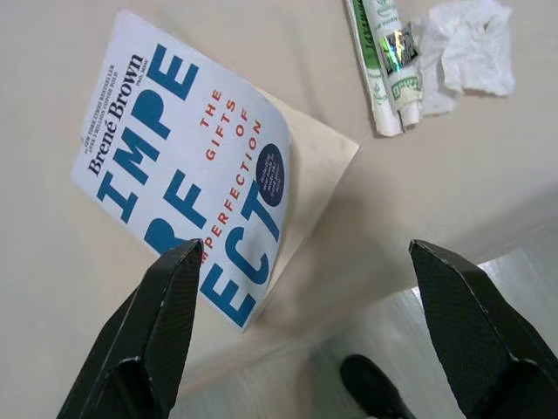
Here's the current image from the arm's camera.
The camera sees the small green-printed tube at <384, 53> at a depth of 21 centimetres.
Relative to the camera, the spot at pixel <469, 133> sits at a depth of 21 centimetres.
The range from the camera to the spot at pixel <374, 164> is 22 centimetres.
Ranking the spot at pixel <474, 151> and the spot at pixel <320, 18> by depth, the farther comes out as the spot at pixel <320, 18>.
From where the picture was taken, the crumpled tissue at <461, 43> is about 21 centimetres away.
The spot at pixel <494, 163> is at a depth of 20 centimetres.
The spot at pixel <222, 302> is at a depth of 24 centimetres.
